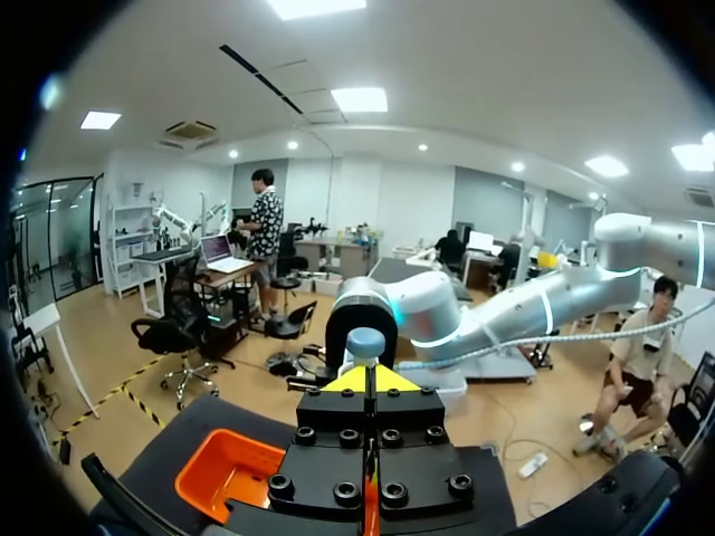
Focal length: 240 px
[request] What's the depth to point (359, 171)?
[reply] 176.9 inches
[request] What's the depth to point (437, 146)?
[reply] 133.7 inches
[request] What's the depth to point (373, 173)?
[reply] 176.1 inches
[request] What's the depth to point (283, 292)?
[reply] 135.4 inches
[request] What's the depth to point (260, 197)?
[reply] 79.4 inches
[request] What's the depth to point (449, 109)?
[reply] 86.9 inches
